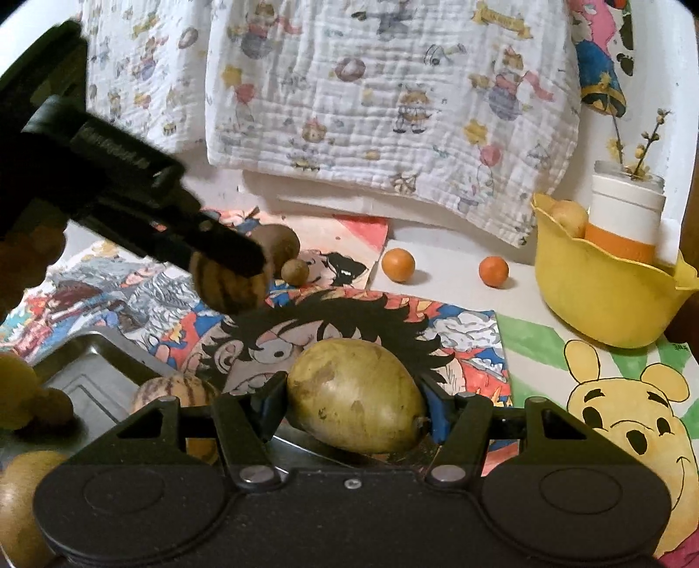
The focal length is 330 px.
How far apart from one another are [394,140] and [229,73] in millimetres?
230

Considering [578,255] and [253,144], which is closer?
[578,255]

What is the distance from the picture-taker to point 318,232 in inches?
17.24

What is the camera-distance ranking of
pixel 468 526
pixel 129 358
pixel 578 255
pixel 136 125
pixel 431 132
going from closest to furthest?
pixel 468 526, pixel 129 358, pixel 578 255, pixel 431 132, pixel 136 125

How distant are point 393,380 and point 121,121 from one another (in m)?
0.680

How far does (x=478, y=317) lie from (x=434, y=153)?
0.199m

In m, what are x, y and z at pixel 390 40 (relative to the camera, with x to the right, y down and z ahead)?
(0.043, -0.307, 0.293)

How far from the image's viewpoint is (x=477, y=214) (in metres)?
0.366

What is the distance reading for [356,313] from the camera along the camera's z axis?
281 millimetres

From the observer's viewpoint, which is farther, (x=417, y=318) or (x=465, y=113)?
(x=465, y=113)

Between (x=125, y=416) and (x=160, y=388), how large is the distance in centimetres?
7.6

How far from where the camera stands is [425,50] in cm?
28.9

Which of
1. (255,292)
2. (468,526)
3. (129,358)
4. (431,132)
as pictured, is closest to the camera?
(468,526)

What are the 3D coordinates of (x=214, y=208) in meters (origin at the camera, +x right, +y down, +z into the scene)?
(-0.234, -0.156, 0.499)

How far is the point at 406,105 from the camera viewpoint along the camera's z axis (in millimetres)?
331

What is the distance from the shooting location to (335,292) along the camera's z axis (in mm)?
312

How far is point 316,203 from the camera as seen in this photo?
431mm

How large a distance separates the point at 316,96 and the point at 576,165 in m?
0.338

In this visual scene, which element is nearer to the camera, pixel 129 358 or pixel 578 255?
pixel 129 358

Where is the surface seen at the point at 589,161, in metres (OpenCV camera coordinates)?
(0.300, -0.177, 0.306)

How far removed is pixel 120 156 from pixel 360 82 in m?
0.330

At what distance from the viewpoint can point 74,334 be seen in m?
0.208

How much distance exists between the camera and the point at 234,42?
29.5cm
